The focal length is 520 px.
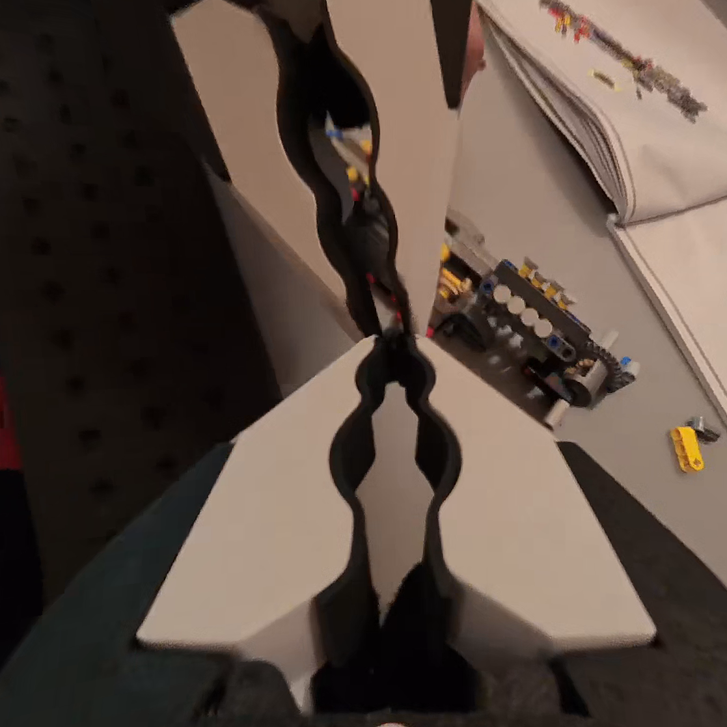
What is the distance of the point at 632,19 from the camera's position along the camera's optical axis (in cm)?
38.3

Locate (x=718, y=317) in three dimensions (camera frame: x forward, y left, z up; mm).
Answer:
(295, -210, 26)

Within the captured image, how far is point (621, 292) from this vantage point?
0.296 m

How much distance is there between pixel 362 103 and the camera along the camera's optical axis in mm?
170

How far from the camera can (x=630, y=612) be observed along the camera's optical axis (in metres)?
0.062

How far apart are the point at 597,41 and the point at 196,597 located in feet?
1.404

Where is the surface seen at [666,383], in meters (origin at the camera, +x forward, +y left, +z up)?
(0.277, -0.169, -0.012)

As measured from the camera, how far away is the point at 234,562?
0.073 metres

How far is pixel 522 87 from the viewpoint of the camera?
1.133ft

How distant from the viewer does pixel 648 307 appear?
0.296 m

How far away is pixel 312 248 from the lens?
149 mm

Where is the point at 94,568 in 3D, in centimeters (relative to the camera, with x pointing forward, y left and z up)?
(7.4, 3.7, -2.9)

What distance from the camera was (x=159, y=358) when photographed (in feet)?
0.733

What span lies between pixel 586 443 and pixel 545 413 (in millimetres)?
26
